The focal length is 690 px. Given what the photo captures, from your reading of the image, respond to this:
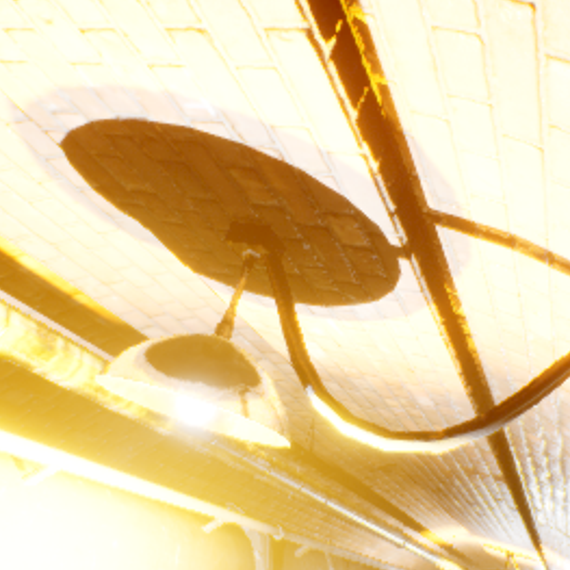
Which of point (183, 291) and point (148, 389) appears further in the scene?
point (183, 291)

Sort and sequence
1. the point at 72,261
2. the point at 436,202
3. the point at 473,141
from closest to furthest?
1. the point at 473,141
2. the point at 436,202
3. the point at 72,261

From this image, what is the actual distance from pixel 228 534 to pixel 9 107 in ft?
6.06

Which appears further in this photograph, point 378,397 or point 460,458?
point 460,458

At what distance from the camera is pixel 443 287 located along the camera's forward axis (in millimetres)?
1976

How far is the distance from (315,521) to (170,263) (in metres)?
4.89

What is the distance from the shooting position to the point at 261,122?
134 cm

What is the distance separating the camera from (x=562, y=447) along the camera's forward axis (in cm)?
299

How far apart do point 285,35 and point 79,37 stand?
0.41m

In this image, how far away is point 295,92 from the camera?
121cm

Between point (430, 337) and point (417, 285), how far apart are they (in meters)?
0.39

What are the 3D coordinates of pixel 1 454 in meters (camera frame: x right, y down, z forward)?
(-0.73, 0.44, 1.82)

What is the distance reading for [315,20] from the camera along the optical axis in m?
1.07

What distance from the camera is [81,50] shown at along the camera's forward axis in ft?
4.34

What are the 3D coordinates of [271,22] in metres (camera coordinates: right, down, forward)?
(-0.02, -0.39, 1.08)

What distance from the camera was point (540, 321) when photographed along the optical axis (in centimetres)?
186

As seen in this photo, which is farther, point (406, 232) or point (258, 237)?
point (258, 237)

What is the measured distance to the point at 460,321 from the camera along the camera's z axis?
224cm

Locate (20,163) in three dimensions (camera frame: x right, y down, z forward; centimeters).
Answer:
(-73, -33, 203)

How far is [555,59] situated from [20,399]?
2903 millimetres

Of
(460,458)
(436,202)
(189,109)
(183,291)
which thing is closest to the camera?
(189,109)

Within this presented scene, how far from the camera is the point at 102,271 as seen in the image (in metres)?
2.59

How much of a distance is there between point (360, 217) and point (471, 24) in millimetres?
581
